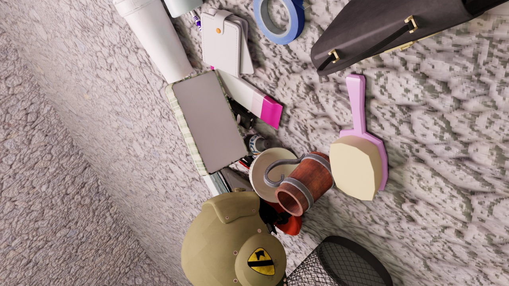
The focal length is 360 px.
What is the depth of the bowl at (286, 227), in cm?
92.0
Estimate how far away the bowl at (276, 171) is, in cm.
78.6
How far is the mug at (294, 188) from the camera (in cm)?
71.1
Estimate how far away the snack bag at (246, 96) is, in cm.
75.8
